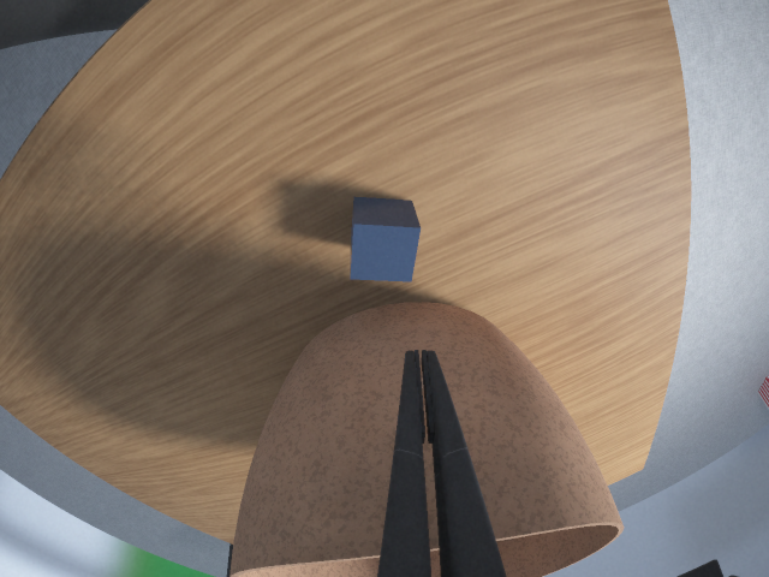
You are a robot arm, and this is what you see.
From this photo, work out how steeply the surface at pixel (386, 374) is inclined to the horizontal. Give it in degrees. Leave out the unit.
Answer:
81
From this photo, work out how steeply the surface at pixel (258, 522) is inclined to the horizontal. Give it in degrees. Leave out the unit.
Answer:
88
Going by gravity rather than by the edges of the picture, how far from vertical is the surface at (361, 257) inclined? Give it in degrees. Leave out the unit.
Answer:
90
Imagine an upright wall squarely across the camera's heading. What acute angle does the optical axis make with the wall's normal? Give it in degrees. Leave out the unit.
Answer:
52
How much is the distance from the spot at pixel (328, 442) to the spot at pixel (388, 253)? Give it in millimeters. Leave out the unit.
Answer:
84
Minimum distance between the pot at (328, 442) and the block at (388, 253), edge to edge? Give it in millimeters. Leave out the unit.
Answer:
27
